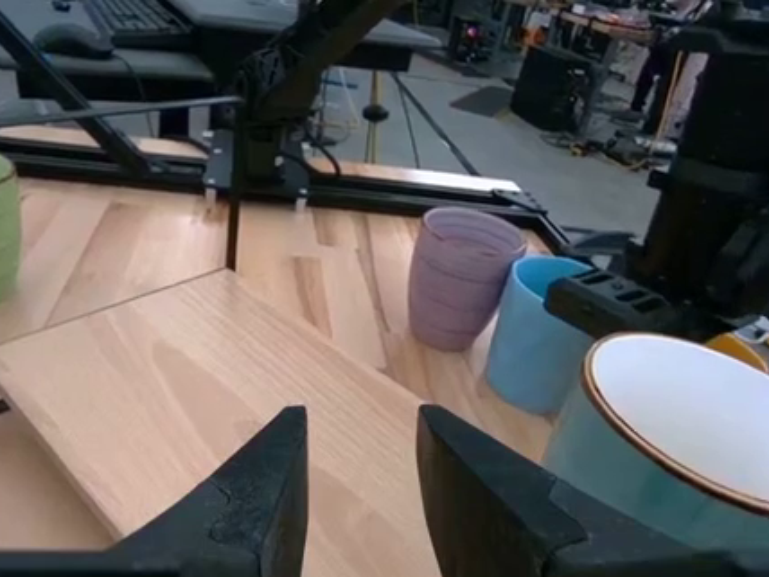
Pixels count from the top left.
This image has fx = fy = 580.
Operator: To get the round blue handled mug at (690, 441) to the lilac ribbed mug at (468, 250), which way does it have to go in the frame: down or up?
Robot: Up.
Operator: Is the gripper's fingertip position short of the round blue handled mug at (690, 441) after moving 20 cm forward? Yes or no?
Robot: No.
Operator: is the lilac ribbed mug at (468, 250) closer to the camera than the round blue handled mug at (690, 441) or farther? one word please
Robot: Farther.
Operator: Looking at this shot, is the round blue handled mug at (690, 441) on the right side of the fingertips? Yes or no?
Robot: Yes.
Operator: Would the lilac ribbed mug at (468, 250) need to move right or left in this photo to end up aligned with the gripper?
Robot: Left.
